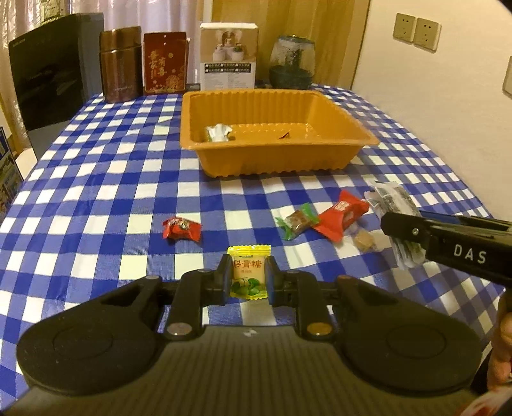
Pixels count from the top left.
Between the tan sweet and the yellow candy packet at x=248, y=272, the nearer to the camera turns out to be the yellow candy packet.
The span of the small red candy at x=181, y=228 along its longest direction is 0.040 meters.
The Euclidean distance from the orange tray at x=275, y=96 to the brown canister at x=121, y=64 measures 0.385 meters.
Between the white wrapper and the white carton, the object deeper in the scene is the white carton.
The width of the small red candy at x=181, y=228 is 0.022 meters.
